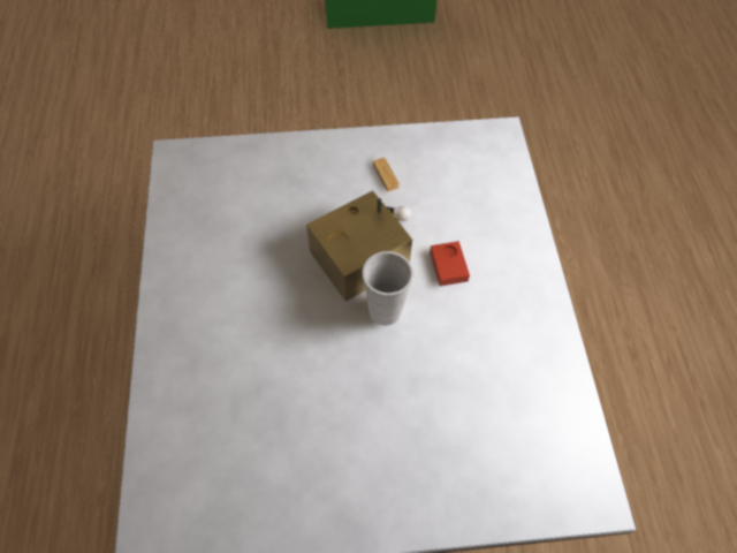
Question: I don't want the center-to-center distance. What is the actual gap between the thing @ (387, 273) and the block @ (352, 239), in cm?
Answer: 1.5

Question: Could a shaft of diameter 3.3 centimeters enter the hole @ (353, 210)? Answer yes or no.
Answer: no

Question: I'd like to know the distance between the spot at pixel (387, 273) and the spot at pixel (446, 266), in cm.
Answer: 11.0

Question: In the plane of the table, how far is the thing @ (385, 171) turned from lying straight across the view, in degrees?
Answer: 67

